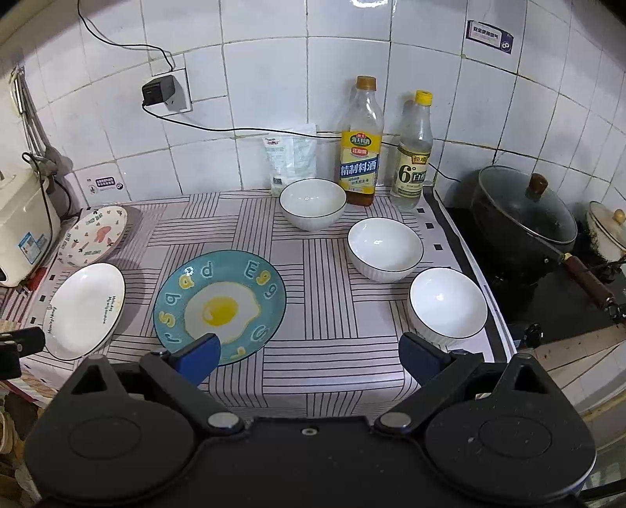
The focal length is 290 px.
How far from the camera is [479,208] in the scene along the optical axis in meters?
0.51

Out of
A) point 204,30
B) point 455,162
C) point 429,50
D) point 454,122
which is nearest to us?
point 204,30

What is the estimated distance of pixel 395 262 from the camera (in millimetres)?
475

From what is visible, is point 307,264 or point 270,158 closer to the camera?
point 307,264

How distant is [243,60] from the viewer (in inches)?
16.59

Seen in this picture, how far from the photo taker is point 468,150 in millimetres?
569

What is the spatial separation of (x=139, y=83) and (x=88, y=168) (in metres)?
0.27

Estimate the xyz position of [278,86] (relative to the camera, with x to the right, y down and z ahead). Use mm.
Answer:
(-61, -347, 468)

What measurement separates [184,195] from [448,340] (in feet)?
2.06

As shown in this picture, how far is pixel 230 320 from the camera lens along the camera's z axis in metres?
0.40

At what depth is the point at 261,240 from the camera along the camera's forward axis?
1.711 ft

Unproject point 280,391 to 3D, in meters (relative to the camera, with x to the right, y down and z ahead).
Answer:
(-0.038, 0.154, 0.346)

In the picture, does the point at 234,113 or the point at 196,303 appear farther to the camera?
the point at 234,113

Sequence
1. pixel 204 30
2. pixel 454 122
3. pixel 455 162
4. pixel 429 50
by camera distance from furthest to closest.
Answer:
pixel 455 162, pixel 454 122, pixel 429 50, pixel 204 30

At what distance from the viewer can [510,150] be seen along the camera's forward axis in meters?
0.56

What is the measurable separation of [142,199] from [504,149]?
0.91 metres

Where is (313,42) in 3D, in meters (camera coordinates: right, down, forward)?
(0.005, -0.407, 0.403)

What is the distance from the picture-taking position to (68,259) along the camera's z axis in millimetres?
486

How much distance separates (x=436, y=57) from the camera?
0.41m

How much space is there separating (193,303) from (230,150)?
0.34 metres

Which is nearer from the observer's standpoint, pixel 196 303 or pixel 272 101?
pixel 196 303

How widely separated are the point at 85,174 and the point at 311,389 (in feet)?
2.38

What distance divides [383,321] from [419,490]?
1.272 feet
